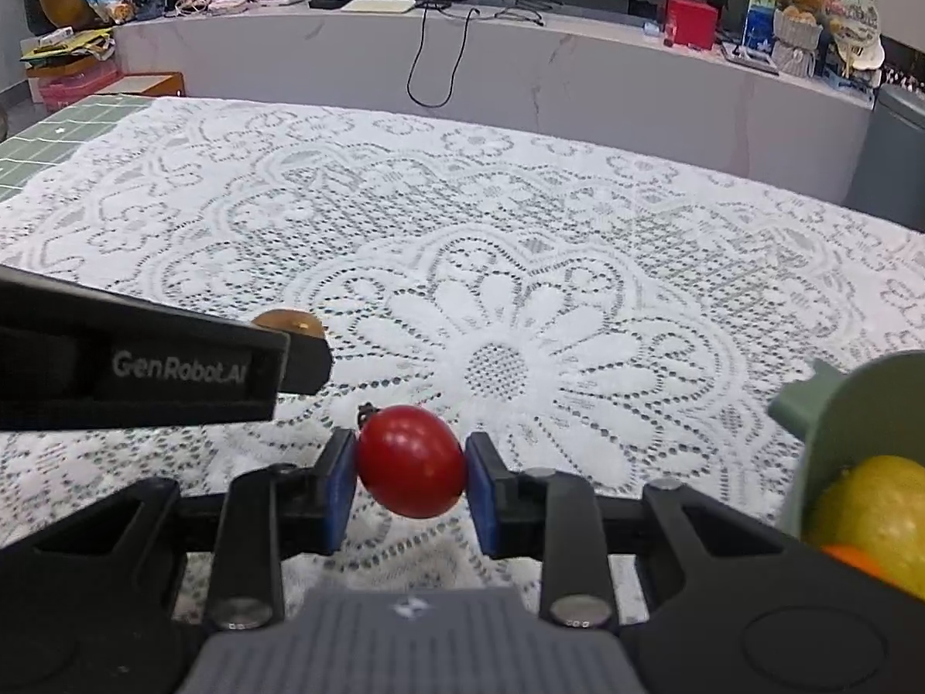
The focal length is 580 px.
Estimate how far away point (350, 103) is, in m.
1.631
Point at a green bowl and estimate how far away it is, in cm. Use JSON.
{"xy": [831, 410], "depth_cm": 13.6}
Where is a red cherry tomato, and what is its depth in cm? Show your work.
Position in the image: (410, 458)
Opposite edges: (411, 406), (411, 517)
Apparent size = 517 - 406 = 111 px
True size ~ 2.7 cm
Distance from the camera = focal length * true size / apparent size = 580 * 2.7 / 111 = 14.1 cm
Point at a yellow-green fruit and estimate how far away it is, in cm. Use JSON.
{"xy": [887, 508], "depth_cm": 12.8}
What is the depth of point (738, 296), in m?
0.309
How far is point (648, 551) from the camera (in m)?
0.081
